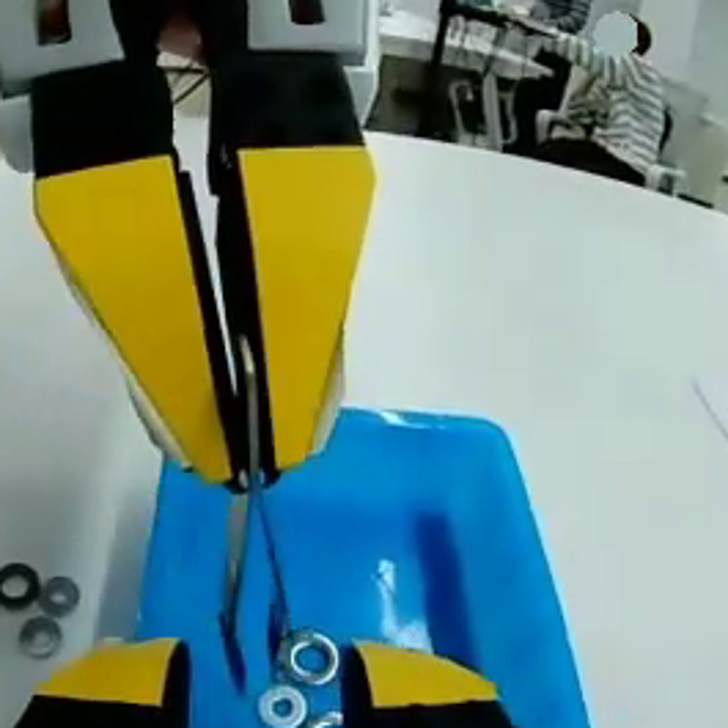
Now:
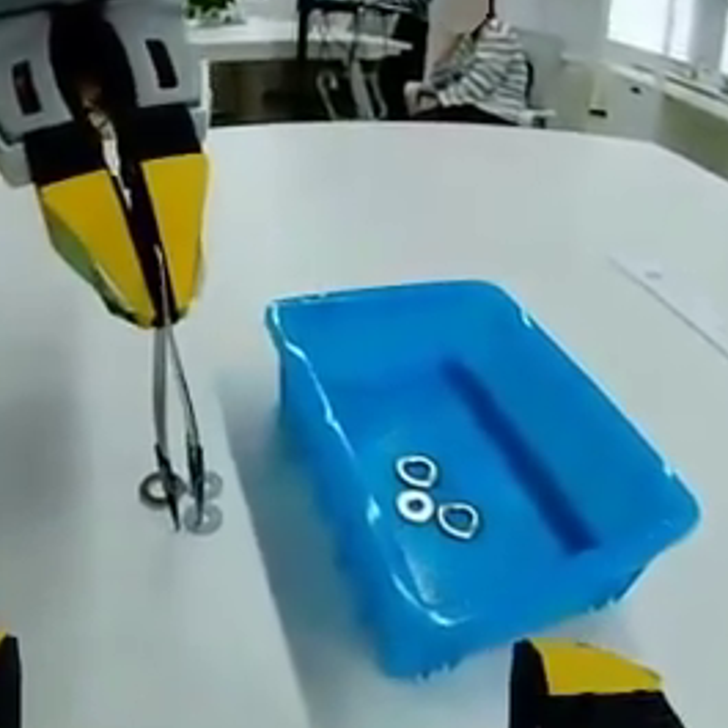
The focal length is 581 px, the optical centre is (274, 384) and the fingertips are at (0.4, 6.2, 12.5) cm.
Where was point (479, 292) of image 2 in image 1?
[481, 434]
